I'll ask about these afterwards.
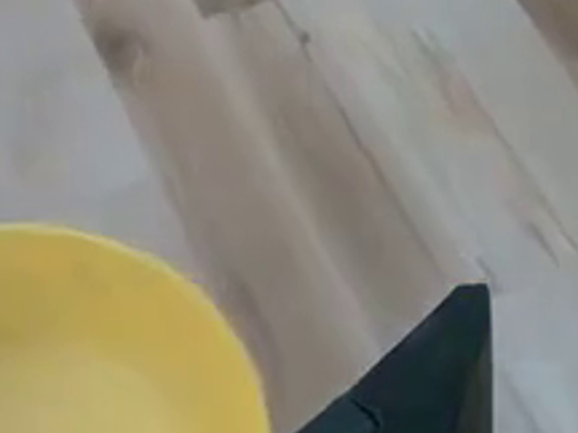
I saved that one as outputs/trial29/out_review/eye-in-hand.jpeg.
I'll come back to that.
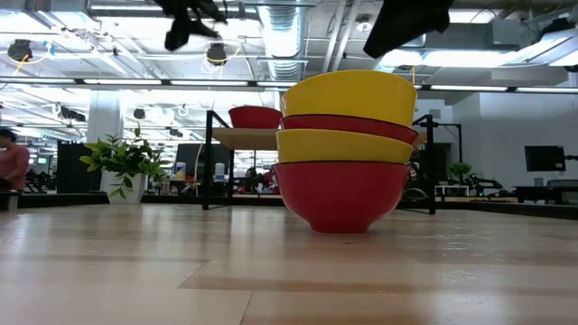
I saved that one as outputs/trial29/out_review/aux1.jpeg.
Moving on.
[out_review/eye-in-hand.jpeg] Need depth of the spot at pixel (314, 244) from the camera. about 33.4 centimeters
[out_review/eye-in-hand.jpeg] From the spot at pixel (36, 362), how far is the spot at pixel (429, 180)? about 16.4 centimeters
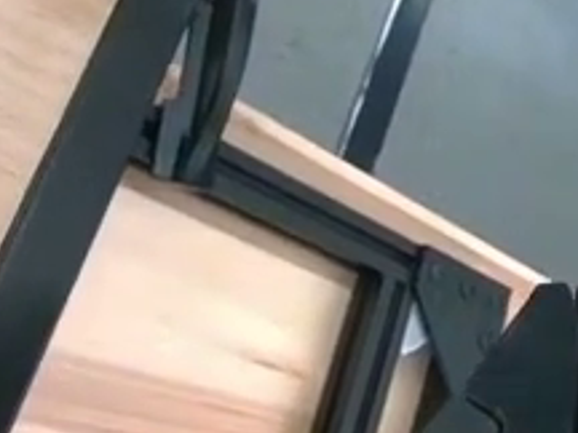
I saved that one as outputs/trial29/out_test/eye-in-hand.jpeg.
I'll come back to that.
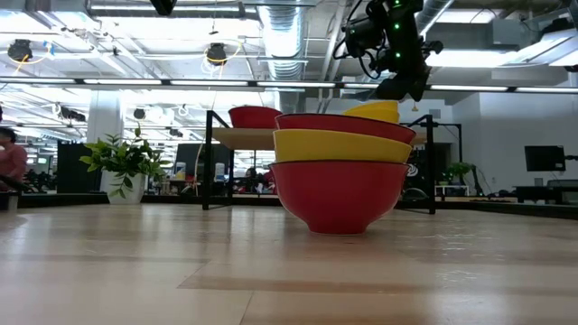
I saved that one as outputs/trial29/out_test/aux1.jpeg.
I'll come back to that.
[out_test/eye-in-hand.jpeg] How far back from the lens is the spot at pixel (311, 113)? about 145.0 centimeters
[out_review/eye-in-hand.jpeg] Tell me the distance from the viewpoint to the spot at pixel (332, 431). about 7.0 centimeters
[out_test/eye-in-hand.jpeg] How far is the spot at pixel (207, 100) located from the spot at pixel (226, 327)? about 9.5 centimeters
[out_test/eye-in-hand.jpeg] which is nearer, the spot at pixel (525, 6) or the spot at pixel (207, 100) the spot at pixel (207, 100)
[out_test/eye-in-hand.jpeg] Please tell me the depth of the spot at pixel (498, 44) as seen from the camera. about 168.7 centimeters
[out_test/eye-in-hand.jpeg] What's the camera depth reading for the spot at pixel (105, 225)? about 34.1 centimeters
